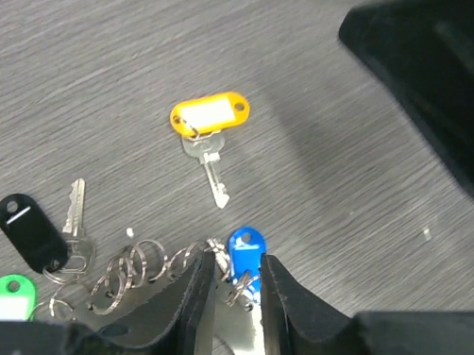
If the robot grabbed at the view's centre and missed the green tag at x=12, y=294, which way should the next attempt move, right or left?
left

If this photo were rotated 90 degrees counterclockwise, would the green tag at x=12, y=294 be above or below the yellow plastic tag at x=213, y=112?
below

